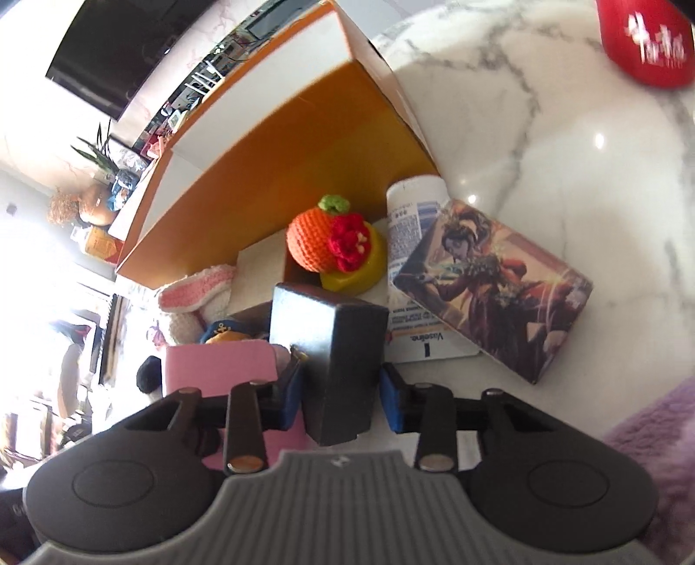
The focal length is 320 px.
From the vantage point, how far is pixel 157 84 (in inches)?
55.60

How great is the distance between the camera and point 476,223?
0.147m

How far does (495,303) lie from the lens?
0.445 ft

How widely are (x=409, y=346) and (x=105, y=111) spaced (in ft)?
7.376

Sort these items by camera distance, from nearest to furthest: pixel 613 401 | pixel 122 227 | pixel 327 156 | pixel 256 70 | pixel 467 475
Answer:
pixel 467 475
pixel 613 401
pixel 327 156
pixel 256 70
pixel 122 227

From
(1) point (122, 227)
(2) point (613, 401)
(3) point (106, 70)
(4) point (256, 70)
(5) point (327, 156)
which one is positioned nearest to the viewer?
(2) point (613, 401)

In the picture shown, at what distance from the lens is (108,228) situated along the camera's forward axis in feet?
6.843

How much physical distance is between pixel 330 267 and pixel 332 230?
0.025 metres

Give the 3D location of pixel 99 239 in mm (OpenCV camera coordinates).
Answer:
(-538, -120, 565)

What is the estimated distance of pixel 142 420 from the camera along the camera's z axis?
2.70 inches

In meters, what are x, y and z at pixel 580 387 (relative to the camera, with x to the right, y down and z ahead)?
(0.116, 0.046, 0.122)

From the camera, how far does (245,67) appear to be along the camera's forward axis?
0.292 meters

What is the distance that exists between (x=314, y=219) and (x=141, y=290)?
1.699 ft

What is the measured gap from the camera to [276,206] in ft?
0.709

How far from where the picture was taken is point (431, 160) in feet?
0.630

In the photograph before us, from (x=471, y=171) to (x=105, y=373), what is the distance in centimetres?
71.3

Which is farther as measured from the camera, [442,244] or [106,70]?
[106,70]

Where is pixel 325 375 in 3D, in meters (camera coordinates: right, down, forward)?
(-0.007, 0.033, 0.127)

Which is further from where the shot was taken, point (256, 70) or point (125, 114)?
point (125, 114)

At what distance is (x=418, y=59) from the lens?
296mm

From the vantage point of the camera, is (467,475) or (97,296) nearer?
(467,475)

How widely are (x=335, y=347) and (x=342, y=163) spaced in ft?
0.389

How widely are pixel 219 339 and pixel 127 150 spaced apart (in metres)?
2.297
